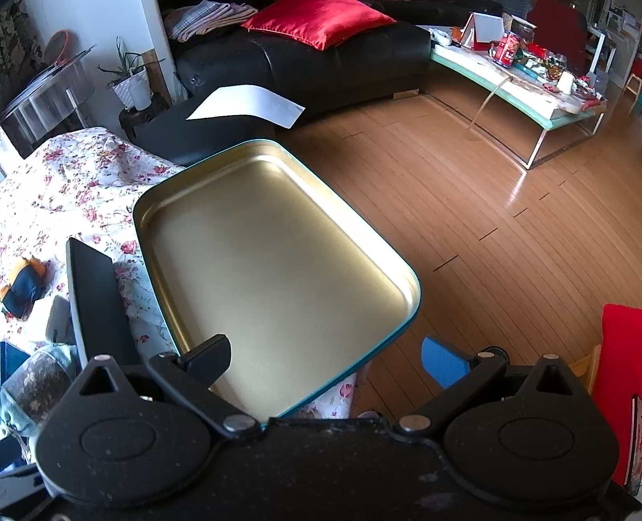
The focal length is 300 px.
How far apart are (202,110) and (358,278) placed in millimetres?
605

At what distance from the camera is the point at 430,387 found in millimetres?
527

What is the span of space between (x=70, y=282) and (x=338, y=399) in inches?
9.95

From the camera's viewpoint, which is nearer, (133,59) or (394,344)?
(394,344)

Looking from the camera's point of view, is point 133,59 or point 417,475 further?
point 133,59

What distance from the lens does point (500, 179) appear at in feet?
2.765

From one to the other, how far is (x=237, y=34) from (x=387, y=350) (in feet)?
3.577

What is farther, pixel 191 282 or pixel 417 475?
pixel 191 282

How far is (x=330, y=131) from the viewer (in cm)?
96.7

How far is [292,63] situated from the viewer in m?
0.747

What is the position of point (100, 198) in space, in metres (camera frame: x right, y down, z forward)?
(-0.320, -0.093, 0.327)

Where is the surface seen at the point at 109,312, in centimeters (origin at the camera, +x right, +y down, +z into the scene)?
(-18.9, 4.2, 20.8)

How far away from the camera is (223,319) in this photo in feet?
0.814

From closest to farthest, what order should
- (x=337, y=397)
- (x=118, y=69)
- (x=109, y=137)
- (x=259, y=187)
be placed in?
(x=337, y=397) < (x=259, y=187) < (x=109, y=137) < (x=118, y=69)

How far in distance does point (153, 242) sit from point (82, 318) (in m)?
0.135

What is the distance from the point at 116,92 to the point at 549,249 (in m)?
1.431

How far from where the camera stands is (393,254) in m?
0.252

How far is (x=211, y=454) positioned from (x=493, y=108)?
148.4 cm

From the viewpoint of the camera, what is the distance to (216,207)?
0.318m

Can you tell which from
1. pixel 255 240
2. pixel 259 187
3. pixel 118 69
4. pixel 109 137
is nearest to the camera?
pixel 255 240

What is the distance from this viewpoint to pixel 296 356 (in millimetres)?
232

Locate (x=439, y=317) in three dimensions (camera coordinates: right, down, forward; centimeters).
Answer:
(24.1, 11.4, 60.9)

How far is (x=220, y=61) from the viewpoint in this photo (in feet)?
2.261
